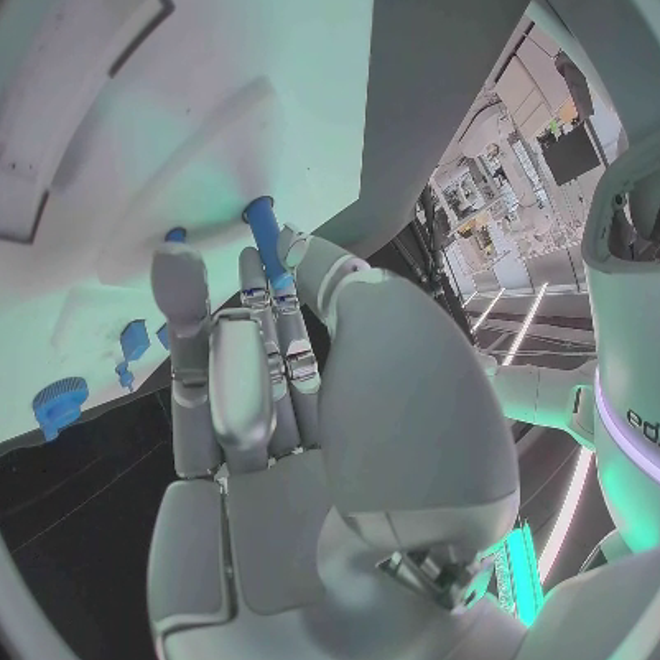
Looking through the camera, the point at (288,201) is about 5.9 inches away.
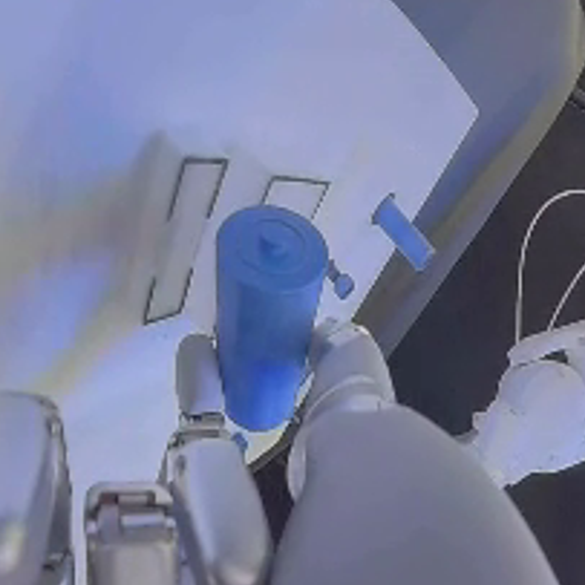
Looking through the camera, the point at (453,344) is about 30.4 inches away.
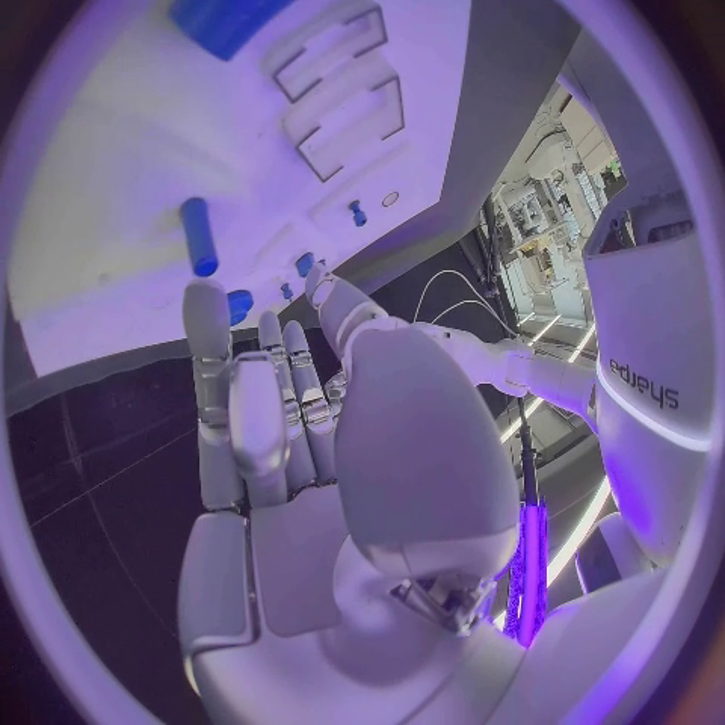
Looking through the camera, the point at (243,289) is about 9.4 inches away.
